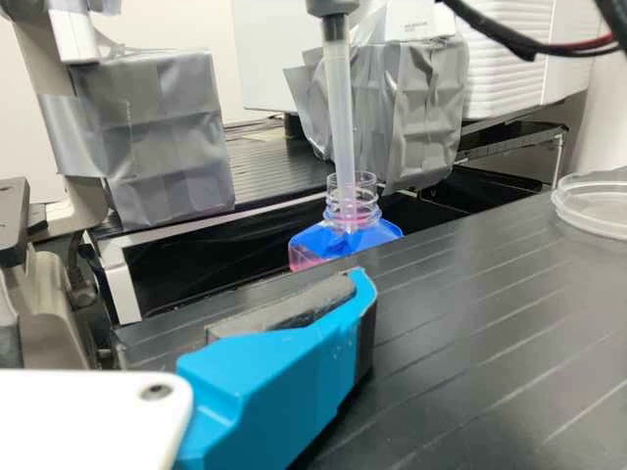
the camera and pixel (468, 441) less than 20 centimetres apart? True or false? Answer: true
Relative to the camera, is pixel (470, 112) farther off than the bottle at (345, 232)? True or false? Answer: true
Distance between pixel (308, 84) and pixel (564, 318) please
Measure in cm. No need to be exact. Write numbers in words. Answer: thirty-eight centimetres
